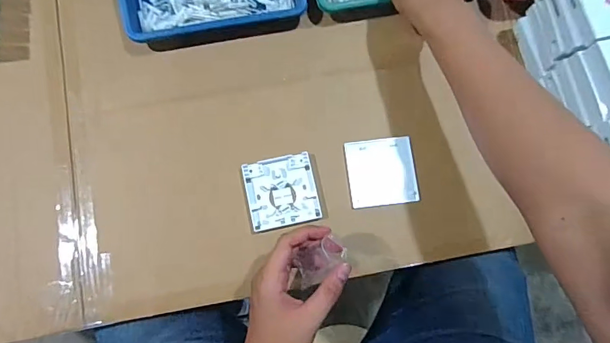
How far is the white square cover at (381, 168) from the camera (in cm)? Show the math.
Edge pixels: (346, 176), (415, 168)
Real size ~ 9.0 cm
Apparent size = sqrt((415 - 346)**2 + (176 - 168)**2) = 69 px
Focal length ~ 420 px
Depth = focal length * real size / apparent size = 420 * 9.0 / 69 = 54.8 cm
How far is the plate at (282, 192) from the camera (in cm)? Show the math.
Edge pixels: (246, 201), (318, 185)
Real size ~ 9.3 cm
Apparent size = sqrt((318 - 246)**2 + (201 - 185)**2) = 74 px
Depth = focal length * real size / apparent size = 420 * 9.3 / 74 = 52.8 cm
